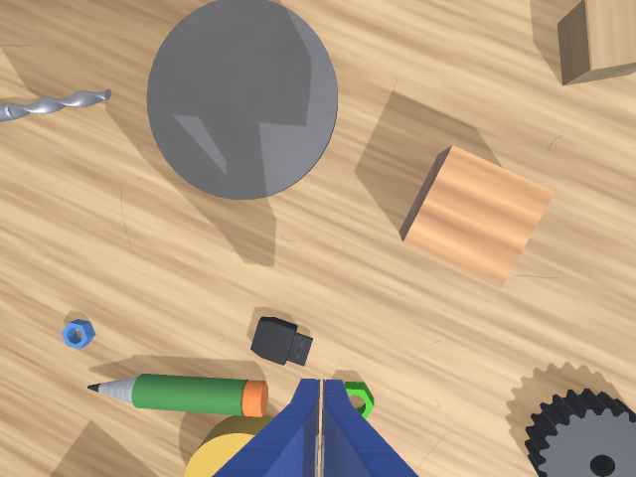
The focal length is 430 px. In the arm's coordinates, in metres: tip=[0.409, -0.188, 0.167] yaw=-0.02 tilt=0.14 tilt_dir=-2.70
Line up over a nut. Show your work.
Nut: pixel (362, 393)
Where the gripper would land: (340, 340)
Error right in the image ≈ 0.012 m
Error up in the image ≈ -0.022 m
Image right, in the arm's axes = (cos(yaw), sin(yaw)) = (cos(-0.02), sin(-0.02)) = (1.000, -0.020)
Image up, in the arm's axes = (-sin(yaw), cos(yaw)) = (0.020, 1.000)
Move = error right · image right + error up · image up = 0.012 · (1.000, -0.020) + (-0.022) · (0.020, 1.000) = (0.012, -0.022) m
Target = tip + move = (0.409, -0.188) + (0.012, -0.022) = (0.421, -0.210) m
Length of the move = √(0.012² + (-0.022)²) = 0.025 m
Lined up before moving (within 0.02 m)? 0.025 ≥ 0.02, so no
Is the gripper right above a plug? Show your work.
Plug: pixel (280, 342)
Where the gripper would land: (340, 340)
Error right in the image ≈ -0.027 m
Error up in the image ≈ -0.001 m
Image right, in the arm's axes = (cos(yaw), sin(yaw)) = (cos(-0.02), sin(-0.02)) = (1.000, -0.020)
Image up, in the arm's axes = (-sin(yaw), cos(yaw)) = (0.020, 1.000)
Move = error right · image right + error up · image up = -0.027 · (1.000, -0.020) + (-0.001) · (0.020, 1.000) = (-0.027, 0.000) m
Target = tip + move = (0.409, -0.188) + (-0.027, 0.000) = (0.382, -0.188) m
Length of the move = √((-0.027)² + 0.000²) = 0.027 m
Lined up (within 0.02 m)? 0.027 ≥ 0.02, so no
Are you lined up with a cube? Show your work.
Cube: pixel (474, 215)
Where the gripper would land: (340, 340)
Error right in the image ≈ 0.051 m
Error up in the image ≈ 0.064 m
Image right, in the arm's axes = (cos(yaw), sin(yaw)) = (cos(-0.02), sin(-0.02)) = (1.000, -0.020)
Image up, in the arm's axes = (-sin(yaw), cos(yaw)) = (0.020, 1.000)
Move = error right · image right + error up · image up = 0.051 · (1.000, -0.020) + 0.064 · (0.020, 1.000) = (0.052, 0.063) m
Target = tip + move = (0.409, -0.188) + (0.052, 0.063) = (0.461, -0.125) m
Length of the move = √(0.052² + 0.063²) = 0.082 m
Lined up (within 0.02 m)? 0.082 ≥ 0.02, so no
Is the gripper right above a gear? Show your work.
Gear: pixel (583, 437)
Where the gripper would land: (340, 340)
Error right in the image ≈ 0.105 m
Error up in the image ≈ -0.028 m
Image right, in the arm's axes = (cos(yaw), sin(yaw)) = (cos(-0.02), sin(-0.02)) = (1.000, -0.020)
Image up, in the arm's axes = (-sin(yaw), cos(yaw)) = (0.020, 1.000)
Move = error right · image right + error up · image up = 0.105 · (1.000, -0.020) + (-0.028) · (0.020, 1.000) = (0.104, -0.030) m
Target = tip + move = (0.409, -0.188) + (0.104, -0.030) = (0.513, -0.218) m
Length of the move = √(0.104² + (-0.030)²) = 0.108 m
Lined up (within 0.02 m)? 0.108 ≥ 0.02, so no
